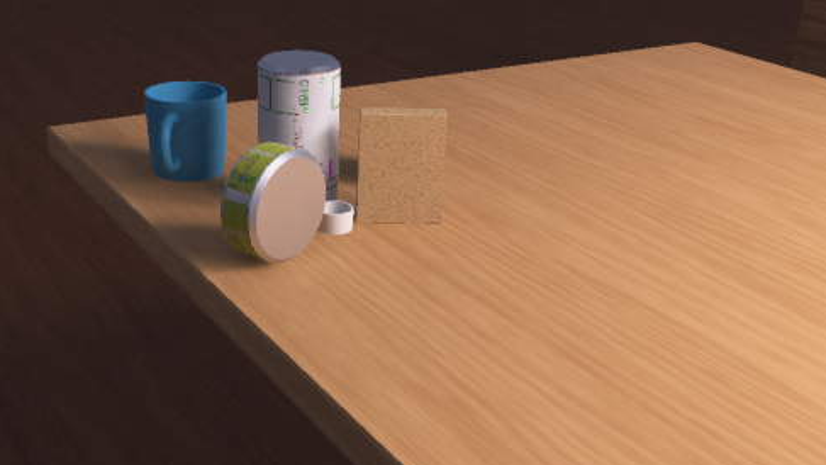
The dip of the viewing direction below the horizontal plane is 22°.
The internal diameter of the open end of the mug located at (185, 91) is 6.7 cm.
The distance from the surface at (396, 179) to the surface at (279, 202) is 12.8 cm.
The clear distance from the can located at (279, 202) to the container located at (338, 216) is 2.1 cm.
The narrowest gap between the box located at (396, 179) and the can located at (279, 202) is 5.1 cm.
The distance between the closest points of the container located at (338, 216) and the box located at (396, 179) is 0.7 cm.
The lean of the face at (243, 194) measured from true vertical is 25°.
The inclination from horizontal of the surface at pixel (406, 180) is 90°.
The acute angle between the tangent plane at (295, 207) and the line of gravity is 0°.
